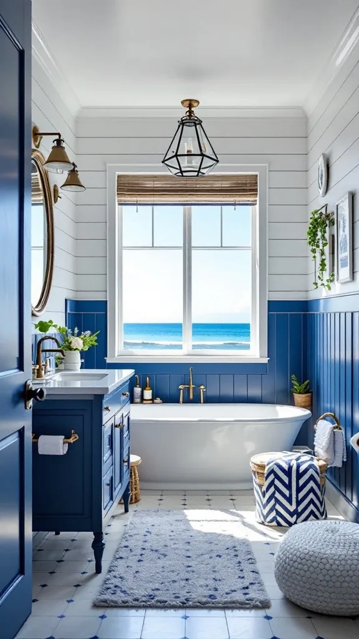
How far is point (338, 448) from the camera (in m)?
3.57
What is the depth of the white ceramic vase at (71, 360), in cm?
395.9
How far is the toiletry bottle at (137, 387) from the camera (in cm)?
480.1
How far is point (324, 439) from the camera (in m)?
3.59
